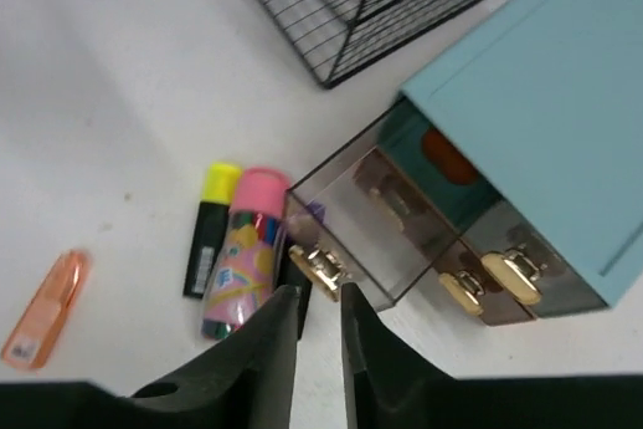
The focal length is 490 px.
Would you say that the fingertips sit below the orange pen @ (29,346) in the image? no
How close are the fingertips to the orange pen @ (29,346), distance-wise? 10.8 inches
